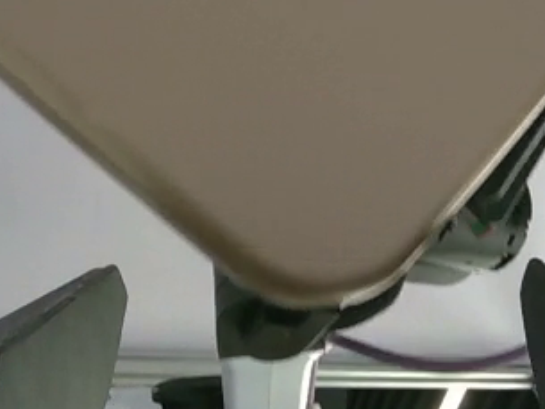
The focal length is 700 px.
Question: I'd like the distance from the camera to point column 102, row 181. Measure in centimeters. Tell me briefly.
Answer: Approximately 76.5 centimetres.

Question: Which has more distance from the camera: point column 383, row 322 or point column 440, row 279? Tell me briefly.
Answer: I'd go with point column 383, row 322.

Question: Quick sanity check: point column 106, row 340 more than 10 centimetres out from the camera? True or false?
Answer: true

